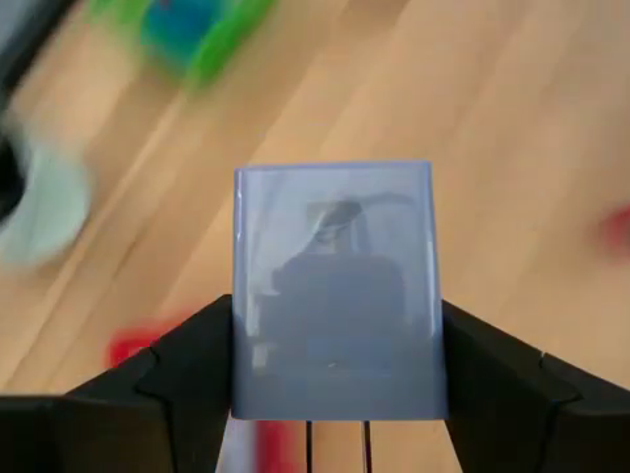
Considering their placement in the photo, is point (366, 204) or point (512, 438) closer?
point (512, 438)

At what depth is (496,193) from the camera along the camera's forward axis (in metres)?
0.351

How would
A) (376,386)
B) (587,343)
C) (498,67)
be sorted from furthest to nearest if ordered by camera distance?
(498,67) → (587,343) → (376,386)

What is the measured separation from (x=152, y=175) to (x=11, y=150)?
0.136m

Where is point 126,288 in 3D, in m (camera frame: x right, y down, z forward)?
(-0.159, 0.044, 0.349)

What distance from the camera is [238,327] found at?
3.52 inches

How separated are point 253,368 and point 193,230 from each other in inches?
11.28

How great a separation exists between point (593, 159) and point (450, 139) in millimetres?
113

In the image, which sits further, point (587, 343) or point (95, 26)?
point (95, 26)

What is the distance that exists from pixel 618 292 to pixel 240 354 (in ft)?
1.136

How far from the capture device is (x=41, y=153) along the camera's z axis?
36.4 cm

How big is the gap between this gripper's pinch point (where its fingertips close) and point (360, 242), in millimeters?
27

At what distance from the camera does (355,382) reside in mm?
86

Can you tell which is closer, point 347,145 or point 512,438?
point 512,438

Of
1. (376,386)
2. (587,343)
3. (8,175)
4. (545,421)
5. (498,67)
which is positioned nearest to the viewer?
(545,421)

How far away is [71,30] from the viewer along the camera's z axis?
1.316ft

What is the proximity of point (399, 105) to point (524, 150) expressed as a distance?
0.108 meters

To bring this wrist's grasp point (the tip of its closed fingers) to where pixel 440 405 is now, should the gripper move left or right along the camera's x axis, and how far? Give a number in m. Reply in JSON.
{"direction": "right", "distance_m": 0.022}

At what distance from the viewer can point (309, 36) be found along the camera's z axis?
0.387 metres

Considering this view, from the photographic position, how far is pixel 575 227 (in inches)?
13.50

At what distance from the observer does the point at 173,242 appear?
0.355 m

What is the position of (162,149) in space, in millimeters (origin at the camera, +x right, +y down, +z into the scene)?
(-137, -78, 373)

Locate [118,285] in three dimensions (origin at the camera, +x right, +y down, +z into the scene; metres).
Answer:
(-0.167, 0.042, 0.350)

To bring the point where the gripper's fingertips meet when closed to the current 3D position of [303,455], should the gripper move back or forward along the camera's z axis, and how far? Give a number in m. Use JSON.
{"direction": "forward", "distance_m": 0.208}

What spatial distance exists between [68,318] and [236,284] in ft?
1.064

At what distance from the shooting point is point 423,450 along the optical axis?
316 mm

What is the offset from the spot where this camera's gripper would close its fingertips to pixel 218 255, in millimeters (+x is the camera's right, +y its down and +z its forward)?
(-84, -4, 241)
